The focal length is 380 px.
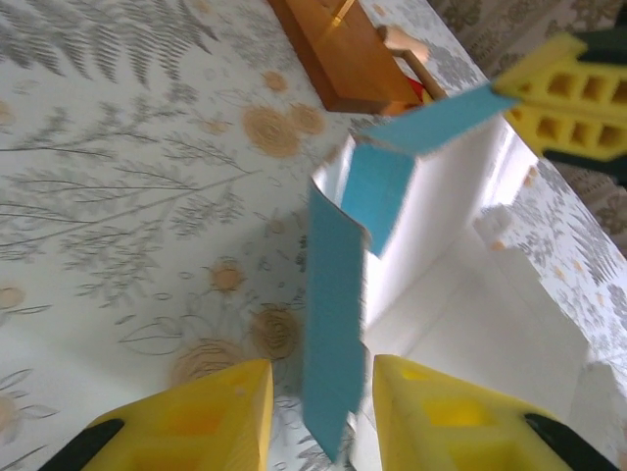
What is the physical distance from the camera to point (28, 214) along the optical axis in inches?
6.42

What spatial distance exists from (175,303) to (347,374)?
3.71 inches

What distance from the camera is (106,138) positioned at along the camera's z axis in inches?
7.84

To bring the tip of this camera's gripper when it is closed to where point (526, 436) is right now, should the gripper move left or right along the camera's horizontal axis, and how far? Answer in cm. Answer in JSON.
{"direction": "right", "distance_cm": 3.0}

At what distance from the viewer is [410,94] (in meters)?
0.38

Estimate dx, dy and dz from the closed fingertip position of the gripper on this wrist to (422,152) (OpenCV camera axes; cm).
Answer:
(3.3, -6.2, 3.1)

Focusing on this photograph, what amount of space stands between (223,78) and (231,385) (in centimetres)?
24.4

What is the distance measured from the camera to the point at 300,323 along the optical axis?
0.21 m

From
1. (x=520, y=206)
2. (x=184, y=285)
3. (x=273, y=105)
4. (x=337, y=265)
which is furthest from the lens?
(x=520, y=206)

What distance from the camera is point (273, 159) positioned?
0.850 feet

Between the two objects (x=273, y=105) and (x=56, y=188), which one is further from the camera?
(x=273, y=105)

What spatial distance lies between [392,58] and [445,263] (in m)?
0.23

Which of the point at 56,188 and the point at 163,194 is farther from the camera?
the point at 163,194

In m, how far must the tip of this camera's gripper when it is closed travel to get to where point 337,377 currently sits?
0.04

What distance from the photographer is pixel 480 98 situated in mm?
176

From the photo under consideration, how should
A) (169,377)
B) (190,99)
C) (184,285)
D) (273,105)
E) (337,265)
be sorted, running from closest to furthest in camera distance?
1. (337,265)
2. (169,377)
3. (184,285)
4. (190,99)
5. (273,105)

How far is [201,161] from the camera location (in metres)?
0.23

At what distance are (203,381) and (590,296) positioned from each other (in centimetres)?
48.7

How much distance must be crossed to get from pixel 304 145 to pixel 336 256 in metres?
0.19

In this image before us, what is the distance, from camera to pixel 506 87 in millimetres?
179

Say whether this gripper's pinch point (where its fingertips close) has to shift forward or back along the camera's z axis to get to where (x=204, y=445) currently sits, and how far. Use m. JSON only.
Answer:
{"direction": "back", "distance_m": 0.036}

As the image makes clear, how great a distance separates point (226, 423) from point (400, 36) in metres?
0.45

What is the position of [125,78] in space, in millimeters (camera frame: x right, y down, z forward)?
(-113, -94, 224)

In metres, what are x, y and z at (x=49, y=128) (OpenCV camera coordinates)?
(-0.131, -0.053, 0.185)

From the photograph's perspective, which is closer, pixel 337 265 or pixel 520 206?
pixel 337 265

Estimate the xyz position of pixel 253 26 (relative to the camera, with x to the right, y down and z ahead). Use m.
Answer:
(-0.054, -0.176, 0.319)

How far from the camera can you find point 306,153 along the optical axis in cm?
28.0
